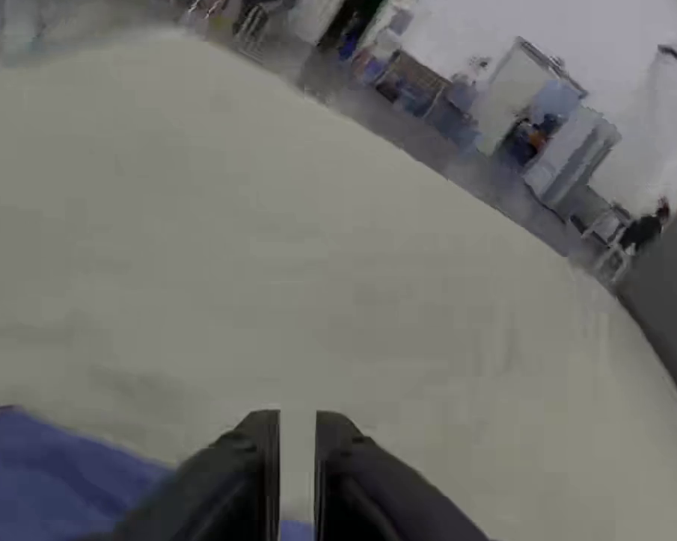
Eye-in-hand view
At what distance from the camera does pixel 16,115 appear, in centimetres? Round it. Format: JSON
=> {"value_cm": 43}
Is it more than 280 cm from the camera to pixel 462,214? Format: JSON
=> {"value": false}
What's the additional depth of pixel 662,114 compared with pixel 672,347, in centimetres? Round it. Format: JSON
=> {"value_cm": 523}
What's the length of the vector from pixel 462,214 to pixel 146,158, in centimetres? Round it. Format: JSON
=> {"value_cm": 87}
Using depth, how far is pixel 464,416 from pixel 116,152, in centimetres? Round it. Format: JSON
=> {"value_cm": 55}
